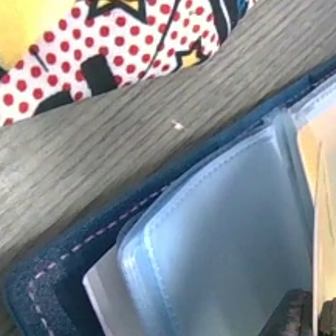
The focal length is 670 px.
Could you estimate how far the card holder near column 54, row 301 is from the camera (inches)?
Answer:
4.9
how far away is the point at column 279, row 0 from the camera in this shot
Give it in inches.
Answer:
7.0
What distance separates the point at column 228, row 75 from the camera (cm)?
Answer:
16.5
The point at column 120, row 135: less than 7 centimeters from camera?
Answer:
no
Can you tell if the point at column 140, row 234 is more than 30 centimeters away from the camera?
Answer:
no
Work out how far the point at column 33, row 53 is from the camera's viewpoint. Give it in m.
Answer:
0.128
